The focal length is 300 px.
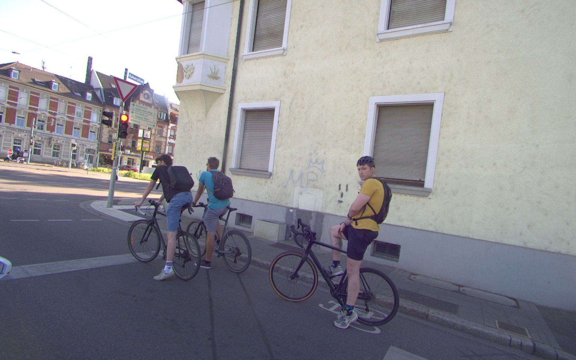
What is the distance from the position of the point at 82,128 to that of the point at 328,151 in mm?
59022

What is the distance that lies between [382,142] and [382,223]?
12.2 ft

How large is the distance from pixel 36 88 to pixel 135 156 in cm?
1802

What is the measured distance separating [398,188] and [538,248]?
8.29 feet

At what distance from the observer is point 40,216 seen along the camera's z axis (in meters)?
7.42

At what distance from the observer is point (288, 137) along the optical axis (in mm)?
7945

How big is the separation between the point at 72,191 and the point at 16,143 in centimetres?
4474

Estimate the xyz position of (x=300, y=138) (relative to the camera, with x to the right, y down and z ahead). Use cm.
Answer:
(29, -124, 772)

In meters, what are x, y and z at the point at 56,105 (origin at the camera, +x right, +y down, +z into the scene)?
(-38.11, -13.09, 48.53)

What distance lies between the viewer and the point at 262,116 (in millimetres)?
8634

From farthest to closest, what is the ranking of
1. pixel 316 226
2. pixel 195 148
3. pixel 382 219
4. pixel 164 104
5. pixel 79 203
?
pixel 164 104 > pixel 79 203 > pixel 195 148 > pixel 316 226 > pixel 382 219

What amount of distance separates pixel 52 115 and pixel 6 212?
53159mm

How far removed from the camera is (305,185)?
7.61 metres

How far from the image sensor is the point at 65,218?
7.68 m

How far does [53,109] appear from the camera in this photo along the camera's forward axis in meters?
48.2

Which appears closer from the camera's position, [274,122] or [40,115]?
[274,122]

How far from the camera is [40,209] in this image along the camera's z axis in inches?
327

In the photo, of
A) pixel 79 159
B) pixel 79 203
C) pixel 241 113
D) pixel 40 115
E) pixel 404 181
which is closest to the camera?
pixel 404 181

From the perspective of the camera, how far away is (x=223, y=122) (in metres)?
9.20

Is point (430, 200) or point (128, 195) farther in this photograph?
point (128, 195)

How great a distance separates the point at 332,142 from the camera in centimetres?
727

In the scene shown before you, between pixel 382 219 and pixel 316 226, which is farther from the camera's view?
pixel 316 226

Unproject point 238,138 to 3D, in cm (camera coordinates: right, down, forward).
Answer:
(-154, -142, 888)
